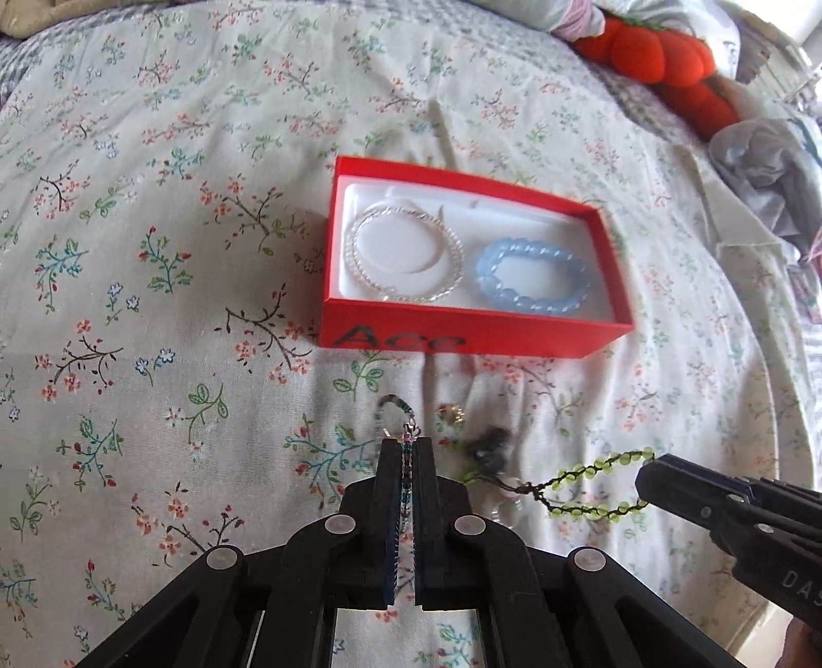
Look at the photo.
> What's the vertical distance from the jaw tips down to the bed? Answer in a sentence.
The fingertips are 2.4 inches off the bed.
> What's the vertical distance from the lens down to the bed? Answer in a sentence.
The lens's height over the bed is 7.5 inches.
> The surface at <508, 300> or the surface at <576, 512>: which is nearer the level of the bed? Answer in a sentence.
The one that's lower is the surface at <576, 512>.
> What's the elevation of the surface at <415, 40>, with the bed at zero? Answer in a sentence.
Relative to the bed, the height of the surface at <415, 40> is 1.3 inches.
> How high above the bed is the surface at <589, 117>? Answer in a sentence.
Relative to the bed, the height of the surface at <589, 117> is 0.8 inches.
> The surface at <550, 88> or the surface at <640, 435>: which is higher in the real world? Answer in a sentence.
Of the surface at <550, 88> and the surface at <640, 435>, the surface at <550, 88> is higher.
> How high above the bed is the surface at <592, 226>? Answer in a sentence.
Measured up from the bed, the surface at <592, 226> is at 1.9 inches.
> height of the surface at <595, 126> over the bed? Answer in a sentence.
Measured up from the bed, the surface at <595, 126> is at 0.6 inches.
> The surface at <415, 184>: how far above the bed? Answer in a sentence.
Measured up from the bed, the surface at <415, 184> is at 1.5 inches.
